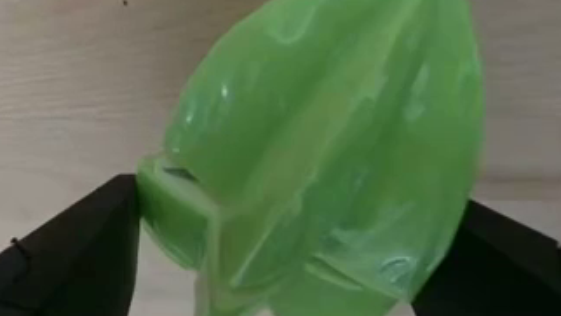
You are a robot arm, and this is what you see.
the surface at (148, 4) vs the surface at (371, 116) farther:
the surface at (148, 4)
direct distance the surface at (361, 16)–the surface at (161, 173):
41 mm
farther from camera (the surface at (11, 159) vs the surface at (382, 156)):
the surface at (11, 159)
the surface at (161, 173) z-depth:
93 mm
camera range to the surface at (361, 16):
78 mm
